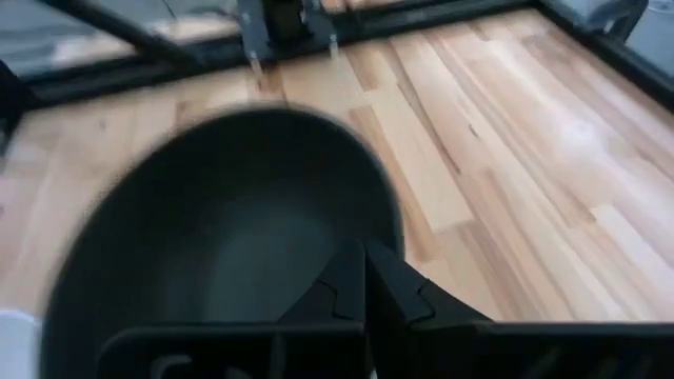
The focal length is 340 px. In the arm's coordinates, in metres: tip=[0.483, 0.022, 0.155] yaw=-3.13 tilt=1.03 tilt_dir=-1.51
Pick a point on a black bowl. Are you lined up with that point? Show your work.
Black bowl: at (211, 242)
Going straight down, the gripper lands at: (369, 364)
Error right in the picture ≈ -0.084 m
Error up in the picture ≈ 0.040 m
Picture right, in the arm's axes = (cos(yaw), sin(yaw)) = (cos(-3.13), sin(-3.13)) = (-1.000, -0.012)
Picture up, in the arm's axes = (-sin(yaw), cos(yaw)) = (0.012, -1.000)
Move = error right × picture right + error up × picture up = -0.084 × (-1.000, -0.012) + 0.040 × (0.012, -1.000) = (0.084, -0.039) m
Goal = tip + move = (0.483, 0.022) + (0.084, -0.039) = (0.567, -0.017) m
Length of the move = √(0.084² + (-0.039)²) = 0.093 m
Lined up (within 0.02 m)? 0.093 ≥ 0.02, so no
